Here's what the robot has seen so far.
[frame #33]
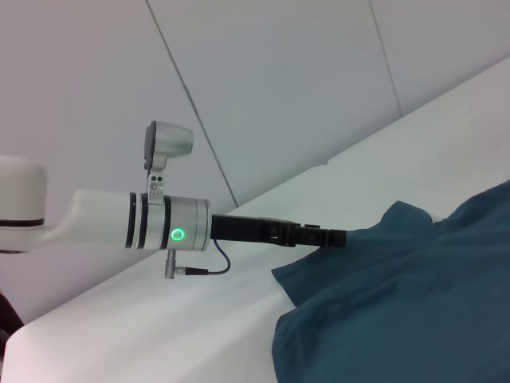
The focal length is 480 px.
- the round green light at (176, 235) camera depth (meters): 0.50
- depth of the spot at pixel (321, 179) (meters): 0.84
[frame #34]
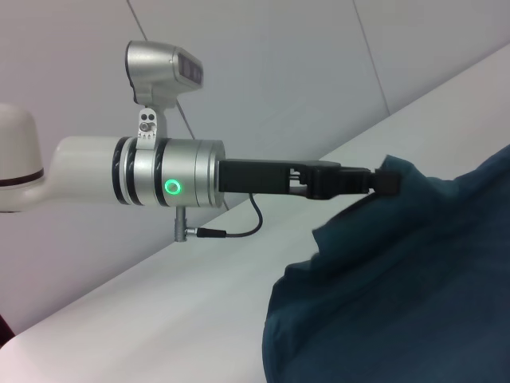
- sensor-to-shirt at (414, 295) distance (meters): 0.44
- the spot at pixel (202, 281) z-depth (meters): 0.67
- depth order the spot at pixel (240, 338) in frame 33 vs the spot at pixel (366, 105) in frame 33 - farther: spot at pixel (366, 105) in frame 33
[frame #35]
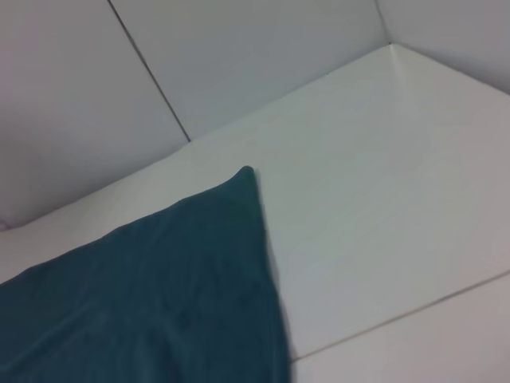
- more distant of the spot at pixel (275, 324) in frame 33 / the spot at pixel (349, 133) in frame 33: spot at pixel (349, 133) in frame 33
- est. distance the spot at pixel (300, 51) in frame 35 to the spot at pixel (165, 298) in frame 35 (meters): 0.52
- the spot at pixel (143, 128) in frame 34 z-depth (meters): 0.42
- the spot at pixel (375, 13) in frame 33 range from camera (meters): 0.92
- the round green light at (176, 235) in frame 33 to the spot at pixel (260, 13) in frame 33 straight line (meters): 0.50
